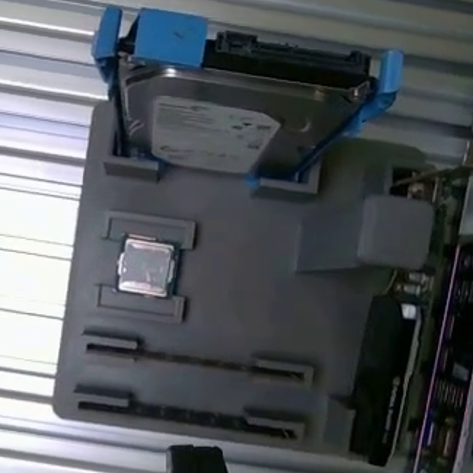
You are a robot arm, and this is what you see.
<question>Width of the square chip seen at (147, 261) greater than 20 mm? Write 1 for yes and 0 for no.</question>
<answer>1</answer>
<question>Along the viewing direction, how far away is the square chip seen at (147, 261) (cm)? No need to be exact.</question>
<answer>Relative to the camera, the square chip seen at (147, 261) sits at a depth of 36 cm.</answer>
